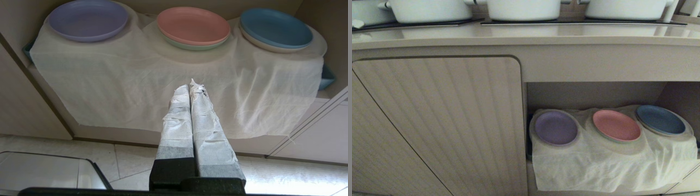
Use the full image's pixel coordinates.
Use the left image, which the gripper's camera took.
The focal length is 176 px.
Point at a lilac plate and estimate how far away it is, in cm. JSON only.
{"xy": [88, 19], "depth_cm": 49.6}
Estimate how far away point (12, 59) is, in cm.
39.4
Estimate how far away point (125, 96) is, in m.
0.47
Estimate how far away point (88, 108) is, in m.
0.54
